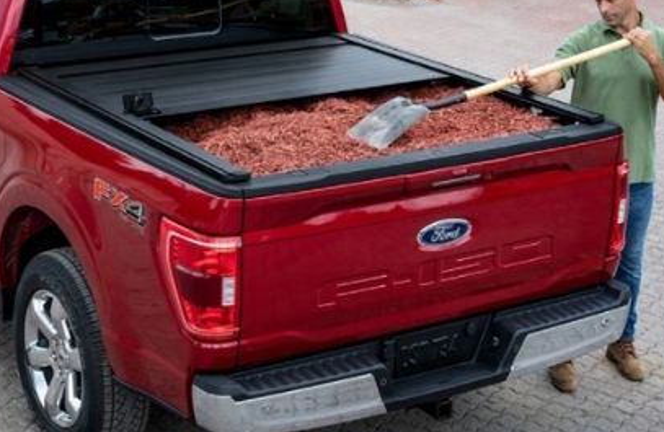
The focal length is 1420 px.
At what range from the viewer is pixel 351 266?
479 centimetres

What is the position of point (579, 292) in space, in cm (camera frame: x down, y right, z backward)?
(30, 95, -556)

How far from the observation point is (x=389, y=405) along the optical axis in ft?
16.2

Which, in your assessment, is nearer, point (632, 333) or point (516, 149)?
point (516, 149)

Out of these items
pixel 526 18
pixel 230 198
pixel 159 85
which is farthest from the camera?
pixel 526 18

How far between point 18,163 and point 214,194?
4.44ft

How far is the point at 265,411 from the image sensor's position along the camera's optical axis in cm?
465

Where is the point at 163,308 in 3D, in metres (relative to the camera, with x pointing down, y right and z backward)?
(0.31, -0.56, -4.72)

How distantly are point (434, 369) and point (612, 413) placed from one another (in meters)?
1.46

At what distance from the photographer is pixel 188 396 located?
4.75 meters

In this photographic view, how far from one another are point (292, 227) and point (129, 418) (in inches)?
47.2

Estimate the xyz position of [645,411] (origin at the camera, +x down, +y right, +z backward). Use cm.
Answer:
(86, 137, -636)

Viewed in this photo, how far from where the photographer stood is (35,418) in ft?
18.9

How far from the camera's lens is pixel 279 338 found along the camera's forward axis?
4.76m

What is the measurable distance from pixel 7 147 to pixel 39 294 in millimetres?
612

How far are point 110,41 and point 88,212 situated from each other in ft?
4.48

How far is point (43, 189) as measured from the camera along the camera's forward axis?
535 cm

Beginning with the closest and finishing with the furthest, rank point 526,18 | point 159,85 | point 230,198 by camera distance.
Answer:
point 230,198, point 159,85, point 526,18

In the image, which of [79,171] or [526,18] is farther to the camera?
[526,18]

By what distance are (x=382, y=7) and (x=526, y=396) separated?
8.47 meters

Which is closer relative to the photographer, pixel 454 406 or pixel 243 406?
pixel 243 406

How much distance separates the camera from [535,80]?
6.32 m

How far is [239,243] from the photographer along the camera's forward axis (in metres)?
4.53
